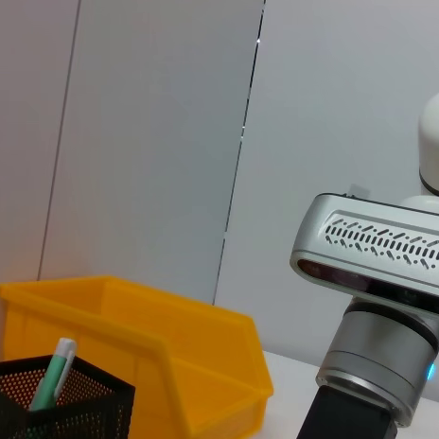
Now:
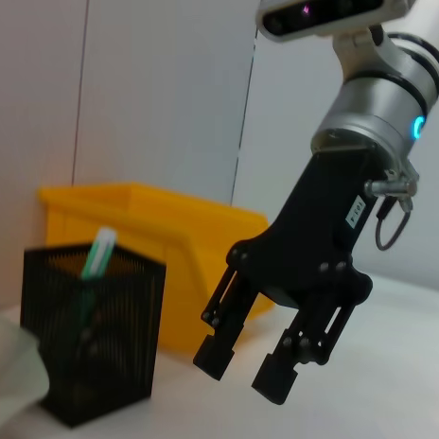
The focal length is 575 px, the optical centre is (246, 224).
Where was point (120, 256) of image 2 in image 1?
[81, 375]
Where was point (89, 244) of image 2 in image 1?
[46, 358]
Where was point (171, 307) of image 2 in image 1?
[141, 431]
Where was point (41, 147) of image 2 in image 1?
[5, 238]
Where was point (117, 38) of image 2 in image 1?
[100, 124]
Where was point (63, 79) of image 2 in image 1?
[37, 166]
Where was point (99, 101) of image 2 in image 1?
[76, 189]
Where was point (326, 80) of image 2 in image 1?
[317, 172]
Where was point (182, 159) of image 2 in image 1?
[164, 249]
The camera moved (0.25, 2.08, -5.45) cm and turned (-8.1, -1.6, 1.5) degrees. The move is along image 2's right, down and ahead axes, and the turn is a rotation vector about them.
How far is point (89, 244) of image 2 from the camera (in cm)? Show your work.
In image 1: (46, 358)
Lens distortion: small
Corrected for the turn = (46, 358) rotated by (8.1, 1.6, -1.5) degrees = (71, 278)
Parallax in y = 278 - 244 = 34 px
Pixels from centre = 278 - 224 = 54 px
Depth = (focal length * move down - pixels from centre * move ahead) / parallax = (575 * 2.08 - 54 * (-5.45)) / 34 = (1196 - (-294.3)) / 34 = 1490.3 / 34 = 43.8 cm
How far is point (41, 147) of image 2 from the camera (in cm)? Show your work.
In image 1: (5, 238)
Lens distortion: small
Corrected for the turn = (5, 238) rotated by (8.1, 1.6, -1.5) degrees = (22, 163)
Parallax in x = 22 - 41 = -19 px
Pixels from centre = 22 - 246 = -224 px
Depth = (focal length * move right - pixels from centre * move ahead) / parallax = (575 * 0.25 - (-224) * (-5.45)) / (-19) = (143.75 - 1220.8) / (-19) = -1077.05 / (-19) = 56.7 cm
